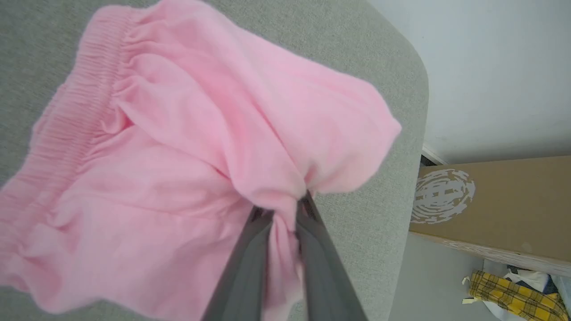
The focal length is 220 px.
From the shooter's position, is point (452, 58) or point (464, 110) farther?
point (464, 110)

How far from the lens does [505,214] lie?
48.9cm

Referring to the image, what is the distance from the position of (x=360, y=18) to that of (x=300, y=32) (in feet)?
0.318

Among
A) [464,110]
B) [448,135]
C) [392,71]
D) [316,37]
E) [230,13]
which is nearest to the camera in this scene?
[230,13]

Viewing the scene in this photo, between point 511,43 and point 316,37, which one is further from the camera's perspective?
point 511,43

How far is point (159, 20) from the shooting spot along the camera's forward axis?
0.122m

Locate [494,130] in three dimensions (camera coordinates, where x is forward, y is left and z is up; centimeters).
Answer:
(50.8, -50.3, 7.0)

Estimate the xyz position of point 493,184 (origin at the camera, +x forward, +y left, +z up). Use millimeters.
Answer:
(530, -523, -64)

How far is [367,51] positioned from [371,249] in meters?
0.219

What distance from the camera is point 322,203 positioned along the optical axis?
19.8 centimetres

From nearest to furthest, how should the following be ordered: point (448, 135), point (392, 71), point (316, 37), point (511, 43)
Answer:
point (316, 37), point (392, 71), point (511, 43), point (448, 135)

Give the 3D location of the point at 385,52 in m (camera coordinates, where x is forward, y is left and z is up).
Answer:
(0.267, -0.124, 0.131)

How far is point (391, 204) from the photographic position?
23.7 centimetres

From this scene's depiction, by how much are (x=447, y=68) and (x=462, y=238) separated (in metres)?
0.427

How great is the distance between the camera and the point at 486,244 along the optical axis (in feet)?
1.647

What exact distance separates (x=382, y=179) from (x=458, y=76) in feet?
1.172

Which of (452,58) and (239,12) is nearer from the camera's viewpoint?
(239,12)

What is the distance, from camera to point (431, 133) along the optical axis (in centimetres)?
60.7

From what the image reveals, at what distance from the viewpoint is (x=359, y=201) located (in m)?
0.217

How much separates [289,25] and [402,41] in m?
0.179

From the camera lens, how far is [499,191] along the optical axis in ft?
1.688

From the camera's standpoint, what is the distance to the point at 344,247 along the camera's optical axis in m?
0.205

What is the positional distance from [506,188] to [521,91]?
0.241 meters
